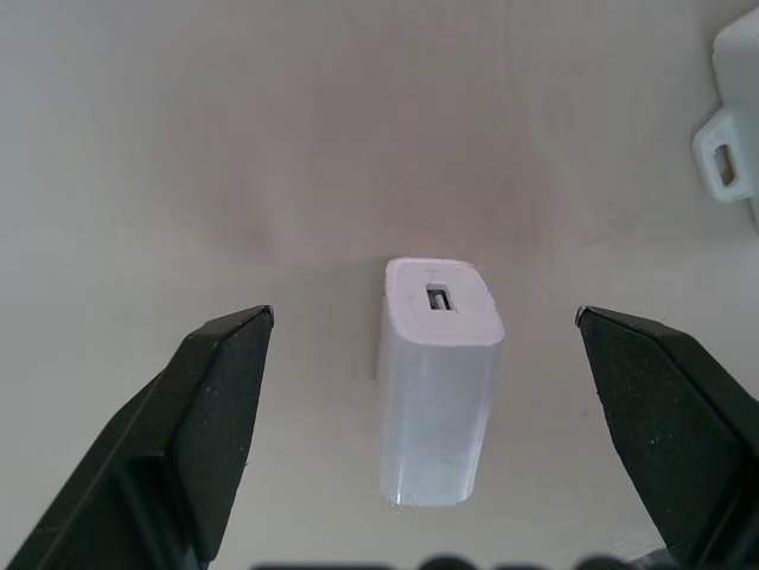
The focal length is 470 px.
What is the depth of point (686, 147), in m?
0.108
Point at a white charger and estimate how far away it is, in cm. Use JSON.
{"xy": [435, 391], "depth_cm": 9.2}
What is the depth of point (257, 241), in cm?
11.5
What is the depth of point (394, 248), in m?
0.118
